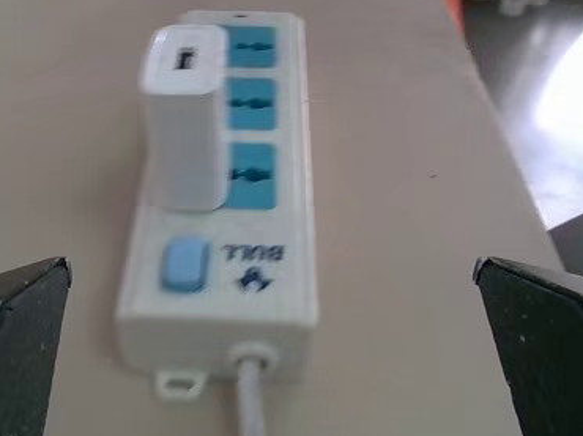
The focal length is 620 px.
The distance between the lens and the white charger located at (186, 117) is 7.0 in.
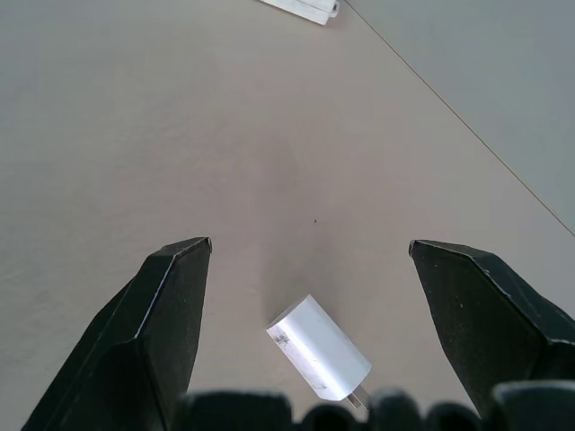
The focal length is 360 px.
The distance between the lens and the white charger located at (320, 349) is 6.8 in.
